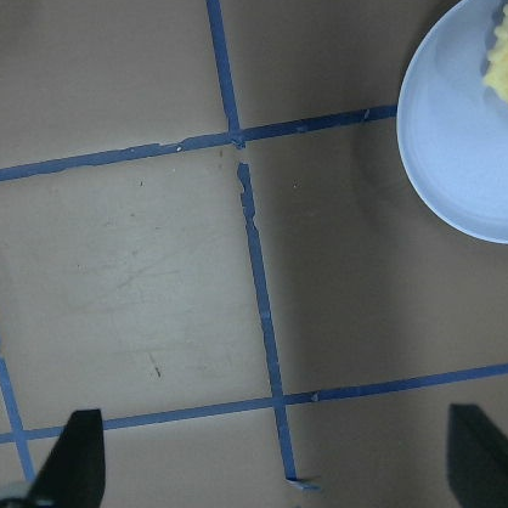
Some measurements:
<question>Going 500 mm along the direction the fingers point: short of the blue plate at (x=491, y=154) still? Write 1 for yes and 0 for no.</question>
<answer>0</answer>
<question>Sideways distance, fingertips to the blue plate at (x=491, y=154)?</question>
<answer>19.8 cm to the right.</answer>
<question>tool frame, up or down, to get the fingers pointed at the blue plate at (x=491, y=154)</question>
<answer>Up.</answer>
